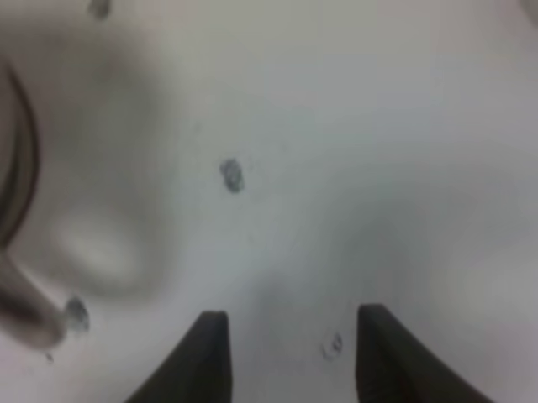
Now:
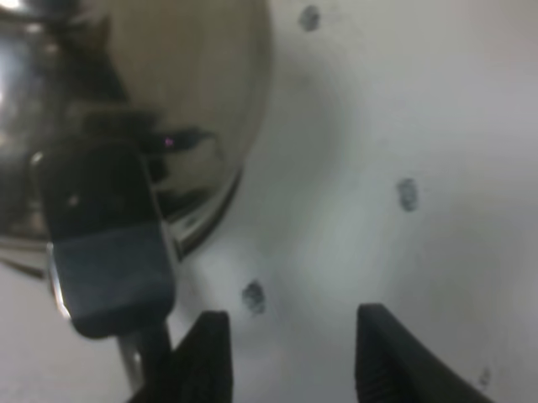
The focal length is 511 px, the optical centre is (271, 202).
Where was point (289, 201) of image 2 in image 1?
[101, 201]
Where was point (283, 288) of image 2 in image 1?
[109, 294]
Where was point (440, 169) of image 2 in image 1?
[263, 145]
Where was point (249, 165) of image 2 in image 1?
[47, 170]
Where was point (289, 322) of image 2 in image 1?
[121, 330]
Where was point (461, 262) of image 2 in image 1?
[297, 234]
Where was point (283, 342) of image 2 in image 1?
[118, 352]
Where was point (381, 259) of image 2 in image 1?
[214, 245]
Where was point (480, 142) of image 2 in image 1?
[298, 113]
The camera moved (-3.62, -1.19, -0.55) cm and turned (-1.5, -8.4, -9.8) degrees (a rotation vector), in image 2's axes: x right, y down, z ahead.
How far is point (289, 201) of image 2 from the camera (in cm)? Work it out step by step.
Match in image 1: (101, 201)
Lens distortion: small
With the camera's turn undone = (101, 201) rotated by (1.5, 8.4, 9.8) degrees = (184, 166)
Parallax in x = 184 − 289 = -105 px
Pixels from centre = 184 − 271 = -87 px
Depth = (focal length × move right − pixels from centre × move ahead) ÷ parallax = (511 × (-3.62) − (-87) × (-0.55)) ÷ (-105) = (-1849.82 − 47.85) ÷ (-105) = -1897.67 ÷ (-105) = 18.1 cm
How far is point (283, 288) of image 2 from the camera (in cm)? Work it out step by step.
Match in image 1: (109, 294)
Lens distortion: small
With the camera's turn undone = (109, 294) rotated by (1.5, 8.4, 9.8) degrees = (177, 256)
Parallax in x = 177 − 283 = -106 px
Pixels from centre = 177 − 271 = -94 px
Depth = (focal length × move right − pixels from centre × move ahead) ÷ parallax = (511 × (-3.62) − (-94) × (-0.55)) ÷ (-106) = (-1849.82 − 51.7) ÷ (-106) = -1901.52 ÷ (-106) = 17.9 cm
